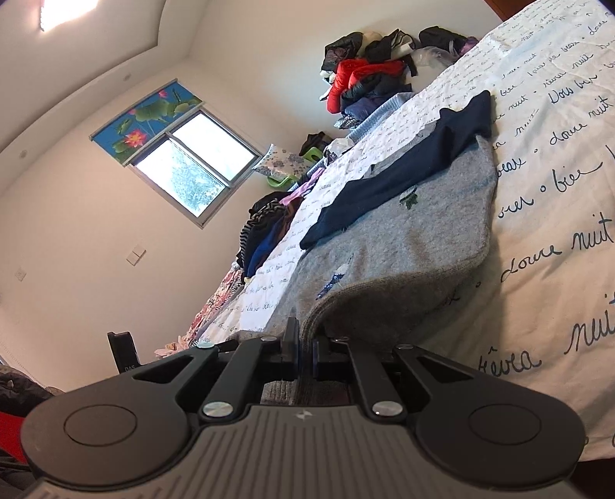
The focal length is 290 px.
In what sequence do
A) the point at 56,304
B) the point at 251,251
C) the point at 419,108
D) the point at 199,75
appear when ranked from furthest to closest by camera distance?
the point at 199,75
the point at 56,304
the point at 251,251
the point at 419,108

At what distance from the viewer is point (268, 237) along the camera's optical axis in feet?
3.155

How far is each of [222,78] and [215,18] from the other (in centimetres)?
81.4

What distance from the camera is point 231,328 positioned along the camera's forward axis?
69.0cm

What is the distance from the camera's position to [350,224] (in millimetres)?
506

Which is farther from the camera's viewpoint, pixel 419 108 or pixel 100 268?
pixel 100 268

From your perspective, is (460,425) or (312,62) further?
(312,62)

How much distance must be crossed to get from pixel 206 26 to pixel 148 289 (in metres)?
2.963

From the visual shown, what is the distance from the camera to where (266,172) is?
274.5 centimetres

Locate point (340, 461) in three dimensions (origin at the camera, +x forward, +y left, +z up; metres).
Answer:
(0.041, -0.006, -0.037)

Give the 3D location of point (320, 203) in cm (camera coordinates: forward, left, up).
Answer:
(82.7, -3.8, 13.2)

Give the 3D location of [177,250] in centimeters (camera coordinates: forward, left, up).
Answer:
(230.5, 111.6, -0.7)

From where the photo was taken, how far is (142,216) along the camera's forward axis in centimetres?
221.2

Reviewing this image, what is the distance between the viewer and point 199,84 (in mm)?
2891

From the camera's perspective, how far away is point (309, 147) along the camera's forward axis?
3046 mm

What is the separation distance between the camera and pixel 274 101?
301.4 cm

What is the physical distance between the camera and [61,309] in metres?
1.619

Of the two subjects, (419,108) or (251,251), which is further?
(251,251)

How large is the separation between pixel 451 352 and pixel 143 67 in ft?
11.734

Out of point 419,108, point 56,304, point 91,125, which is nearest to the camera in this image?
point 419,108

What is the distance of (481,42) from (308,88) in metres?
2.501

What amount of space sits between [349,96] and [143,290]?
2.208 m

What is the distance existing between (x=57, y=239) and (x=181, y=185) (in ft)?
4.224
